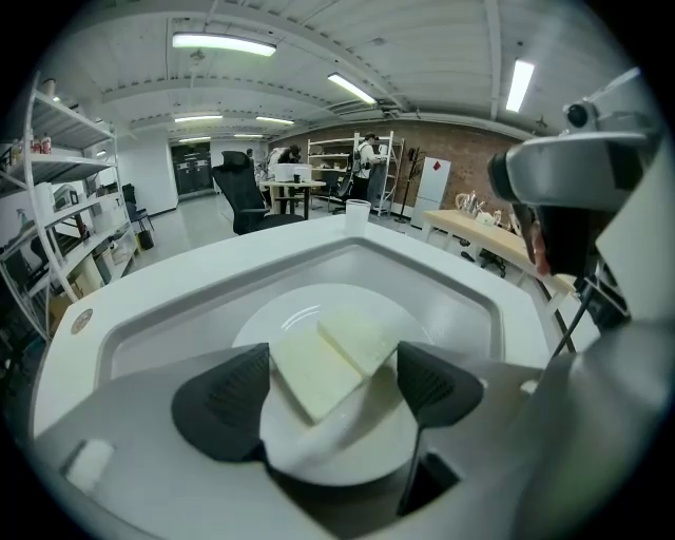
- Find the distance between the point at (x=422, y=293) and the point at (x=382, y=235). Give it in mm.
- Approximately 197 mm.
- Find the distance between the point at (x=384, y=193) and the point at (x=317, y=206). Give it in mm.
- Approximately 1466 mm.
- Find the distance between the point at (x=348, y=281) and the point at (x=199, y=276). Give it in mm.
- Approximately 181 mm.
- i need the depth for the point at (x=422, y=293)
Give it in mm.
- Maybe 156 mm.
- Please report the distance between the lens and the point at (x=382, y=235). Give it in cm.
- It's 32.7 cm away.
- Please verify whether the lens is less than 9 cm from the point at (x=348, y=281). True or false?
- False.
